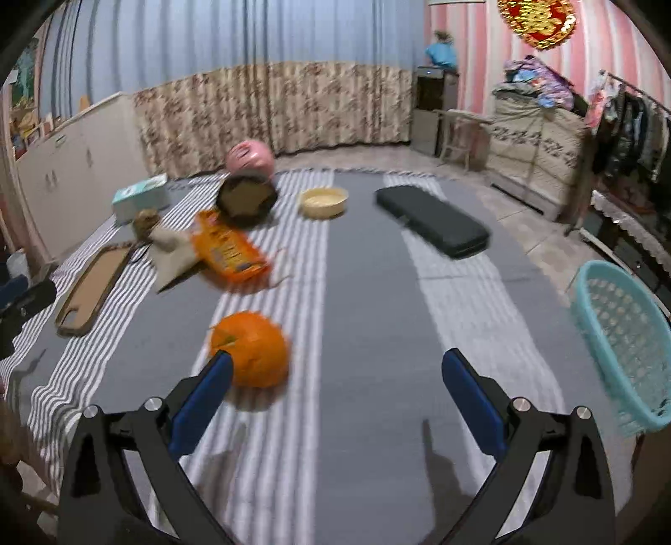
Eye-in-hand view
The nearer to the camera, of the spot at pixel (389, 429) and the spot at pixel (384, 138), is the spot at pixel (389, 429).
The camera depth at the spot at pixel (252, 374) is 13 cm.
Looking at the spot at pixel (459, 149) and the spot at pixel (152, 99), the one further back is the spot at pixel (459, 149).
In this image, the depth of the spot at pixel (391, 154) is roughly 239 cm.
In the real scene, the spot at pixel (252, 374) and the spot at pixel (391, 154) are separated by 267 cm, point to point.
The segment joining the spot at pixel (152, 99) and the spot at pixel (389, 429) has a length of 244 cm.
